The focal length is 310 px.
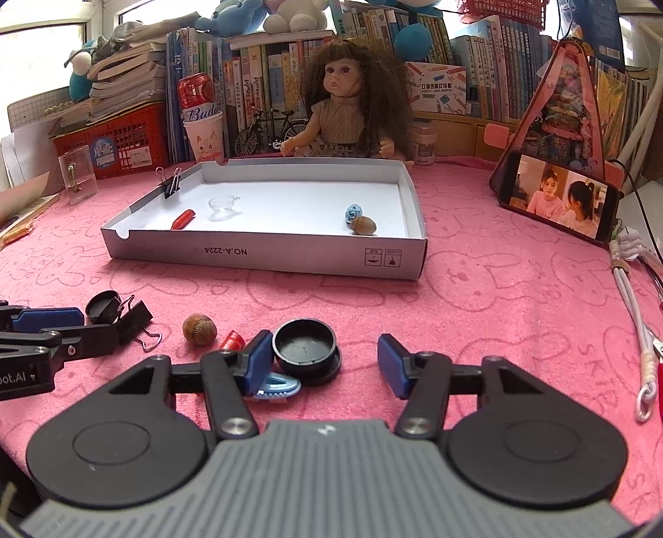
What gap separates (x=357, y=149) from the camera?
47.5 centimetres

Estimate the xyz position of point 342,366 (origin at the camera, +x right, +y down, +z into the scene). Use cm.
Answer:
(0.8, 5.7, 16.4)

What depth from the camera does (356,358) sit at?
170 mm

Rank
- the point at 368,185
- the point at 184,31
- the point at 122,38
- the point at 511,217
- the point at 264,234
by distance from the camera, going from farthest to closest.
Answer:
the point at 122,38 > the point at 184,31 > the point at 368,185 > the point at 511,217 > the point at 264,234

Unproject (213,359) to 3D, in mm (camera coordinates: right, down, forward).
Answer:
(-36, 30, 90)

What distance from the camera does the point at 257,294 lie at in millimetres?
218

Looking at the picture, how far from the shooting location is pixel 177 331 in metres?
0.186

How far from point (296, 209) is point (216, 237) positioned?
0.129 metres

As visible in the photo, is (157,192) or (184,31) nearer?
(157,192)

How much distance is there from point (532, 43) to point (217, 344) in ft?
2.414

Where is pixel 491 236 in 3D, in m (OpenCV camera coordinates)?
(0.171, -0.029, 0.289)

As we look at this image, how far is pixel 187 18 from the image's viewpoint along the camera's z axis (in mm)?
451

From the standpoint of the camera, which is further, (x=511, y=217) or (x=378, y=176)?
(x=378, y=176)

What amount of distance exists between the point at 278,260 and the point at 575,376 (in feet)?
0.748

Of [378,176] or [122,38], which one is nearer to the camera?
[378,176]

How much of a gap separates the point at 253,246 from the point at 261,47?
49.3cm

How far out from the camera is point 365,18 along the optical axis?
465mm

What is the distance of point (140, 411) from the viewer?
0.054 m

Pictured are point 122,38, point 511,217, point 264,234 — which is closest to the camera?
point 264,234

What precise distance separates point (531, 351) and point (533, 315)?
0.038 meters

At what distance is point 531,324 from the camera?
182 millimetres

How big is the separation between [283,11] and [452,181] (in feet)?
1.615

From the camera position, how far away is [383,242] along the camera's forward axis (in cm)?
21.3
